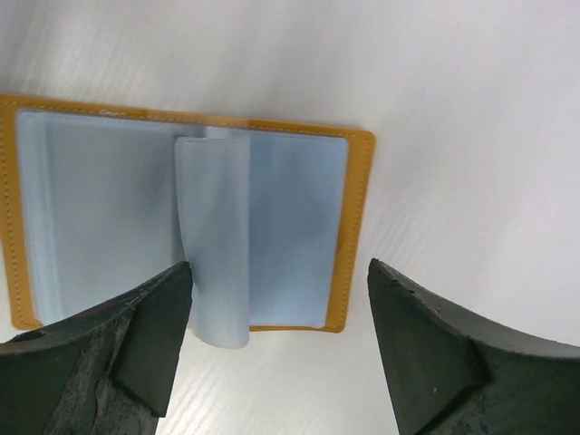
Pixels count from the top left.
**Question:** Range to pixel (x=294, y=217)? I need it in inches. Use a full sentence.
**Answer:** The distance from the camera to pixel (x=294, y=217) is 6.5 inches.

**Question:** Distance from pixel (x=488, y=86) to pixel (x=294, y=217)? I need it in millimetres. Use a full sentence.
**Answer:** Between pixel (x=294, y=217) and pixel (x=488, y=86), the distance is 115 millimetres.

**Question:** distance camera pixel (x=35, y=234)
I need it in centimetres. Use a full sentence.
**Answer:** Pixel (x=35, y=234) appears at a camera distance of 14.8 centimetres.

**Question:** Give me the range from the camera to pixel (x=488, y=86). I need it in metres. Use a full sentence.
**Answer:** Looking through the camera, pixel (x=488, y=86) is about 0.172 metres away.

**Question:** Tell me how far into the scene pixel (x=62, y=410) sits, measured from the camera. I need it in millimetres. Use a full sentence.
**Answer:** Pixel (x=62, y=410) has a depth from the camera of 62 millimetres.

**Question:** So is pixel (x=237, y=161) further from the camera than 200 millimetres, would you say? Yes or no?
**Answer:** No

